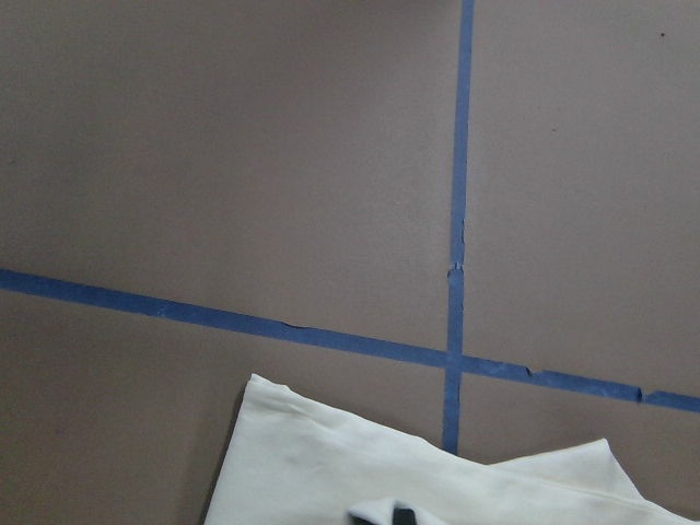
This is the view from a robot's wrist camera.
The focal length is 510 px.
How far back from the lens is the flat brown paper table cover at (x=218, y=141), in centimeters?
31.3 cm.
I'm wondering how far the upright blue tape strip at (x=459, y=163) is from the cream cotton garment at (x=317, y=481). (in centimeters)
22.2 cm.
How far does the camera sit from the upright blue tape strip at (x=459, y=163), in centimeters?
34.9 cm.
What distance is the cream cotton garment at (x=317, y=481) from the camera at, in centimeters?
25.1 cm.
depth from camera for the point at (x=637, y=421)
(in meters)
0.310 m.
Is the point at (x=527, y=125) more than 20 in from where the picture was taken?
No.
